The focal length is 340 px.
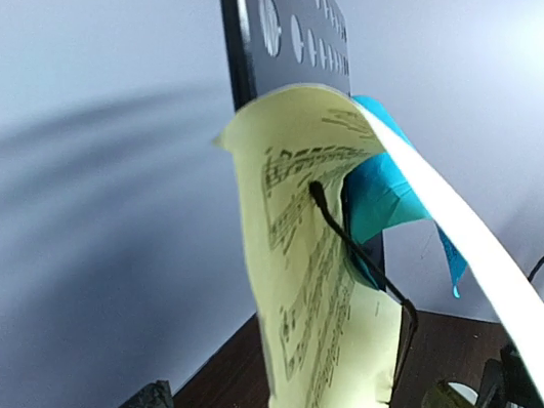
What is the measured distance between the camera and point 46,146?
463mm

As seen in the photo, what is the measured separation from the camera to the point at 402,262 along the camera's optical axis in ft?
2.917

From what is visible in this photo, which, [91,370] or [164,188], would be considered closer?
[91,370]

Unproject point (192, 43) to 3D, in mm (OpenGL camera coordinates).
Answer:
(-179, 355, -697)

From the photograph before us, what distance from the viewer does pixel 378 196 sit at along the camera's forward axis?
0.887 ft

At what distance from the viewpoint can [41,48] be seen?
0.423 m

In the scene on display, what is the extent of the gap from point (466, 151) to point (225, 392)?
2.559 ft

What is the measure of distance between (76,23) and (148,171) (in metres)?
0.313

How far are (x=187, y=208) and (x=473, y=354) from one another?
739mm

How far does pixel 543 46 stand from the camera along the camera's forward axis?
20.68 inches

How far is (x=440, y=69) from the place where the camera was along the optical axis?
67.8cm

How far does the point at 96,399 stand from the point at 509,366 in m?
0.674

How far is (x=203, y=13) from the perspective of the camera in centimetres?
71.3

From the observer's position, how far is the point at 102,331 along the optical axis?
561 mm

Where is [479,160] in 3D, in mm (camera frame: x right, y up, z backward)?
(479, 108, -694)

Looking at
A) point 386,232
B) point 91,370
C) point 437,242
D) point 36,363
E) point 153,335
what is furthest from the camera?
point 386,232

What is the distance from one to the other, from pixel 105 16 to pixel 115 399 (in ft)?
2.366

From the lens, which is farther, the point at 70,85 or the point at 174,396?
the point at 174,396

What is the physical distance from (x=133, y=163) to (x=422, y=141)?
638mm

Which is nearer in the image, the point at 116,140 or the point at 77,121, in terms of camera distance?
the point at 77,121

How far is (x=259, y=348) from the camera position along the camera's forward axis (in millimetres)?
817

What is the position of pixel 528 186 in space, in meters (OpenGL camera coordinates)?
(0.589, 0.052, -0.643)

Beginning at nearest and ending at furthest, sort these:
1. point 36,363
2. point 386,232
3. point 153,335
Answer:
point 36,363
point 153,335
point 386,232
